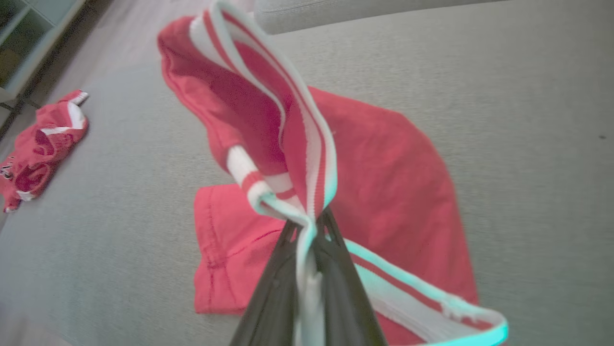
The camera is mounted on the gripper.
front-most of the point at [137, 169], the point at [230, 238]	the point at [230, 238]
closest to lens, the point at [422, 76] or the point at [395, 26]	the point at [422, 76]
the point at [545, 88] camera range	20 cm
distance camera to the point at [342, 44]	29 cm
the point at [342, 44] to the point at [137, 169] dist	31 cm
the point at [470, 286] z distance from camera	16 cm
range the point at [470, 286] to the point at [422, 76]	20 cm
